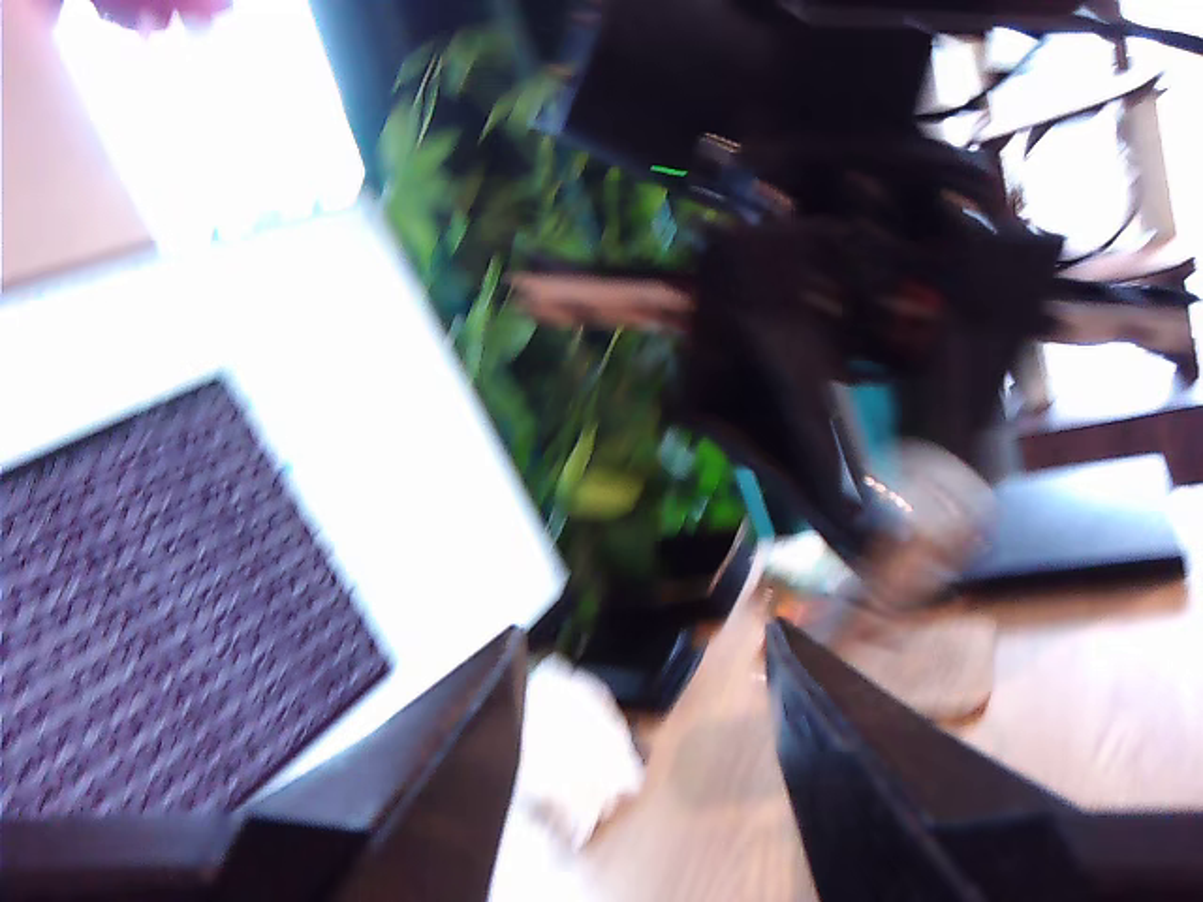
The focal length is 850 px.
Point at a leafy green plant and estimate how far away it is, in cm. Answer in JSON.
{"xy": [485, 198], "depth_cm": 73.9}
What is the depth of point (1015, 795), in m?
0.080
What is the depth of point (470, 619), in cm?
56.3
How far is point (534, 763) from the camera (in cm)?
60.2
